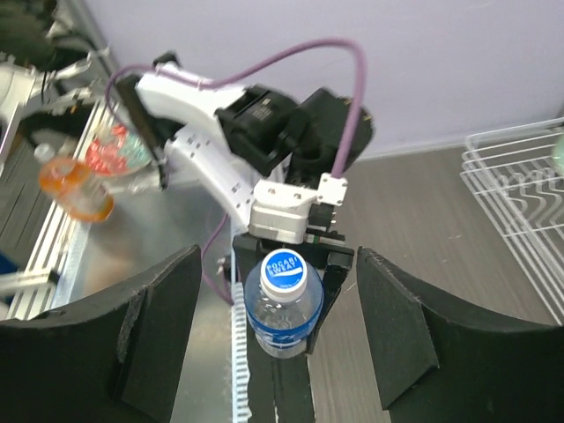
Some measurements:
**Determine whether the white cap located at 285,268 is within 0.1 metres of the end-effector fingertips. Answer yes or no.**
Yes.

**From the tips of the fingers, how far is it to the bottle located at 283,285? Roughly is fine.**
~0.07 metres.

